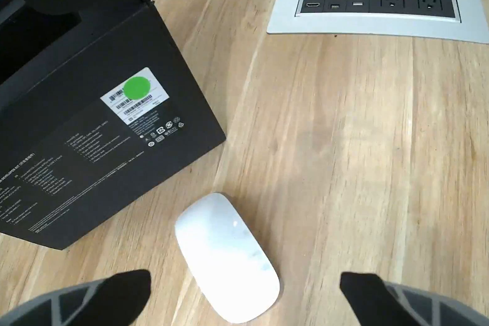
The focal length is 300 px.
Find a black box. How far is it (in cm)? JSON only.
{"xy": [41, 144], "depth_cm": 19.8}
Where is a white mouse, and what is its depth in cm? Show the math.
Position in the image: (235, 274)
Edges: (189, 206), (260, 314)
Size in the image = √((260 − 189)² + (314 − 206)²) = 129 px
True size ≈ 11.2 cm
Distance = focal length × true size ÷ size in the image = 300 × 11.2 ÷ 129 = 26.0 cm
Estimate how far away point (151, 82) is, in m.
0.206
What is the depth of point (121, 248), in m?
0.288
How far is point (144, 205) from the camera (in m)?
0.299
